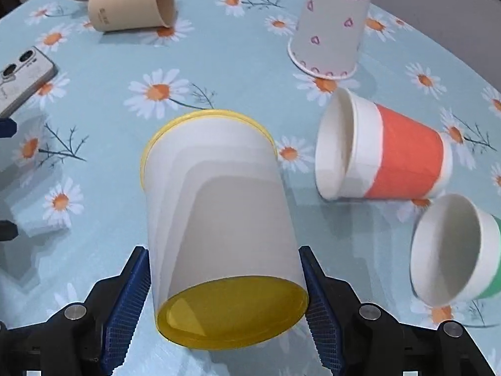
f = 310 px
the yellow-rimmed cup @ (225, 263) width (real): 0.052 meters
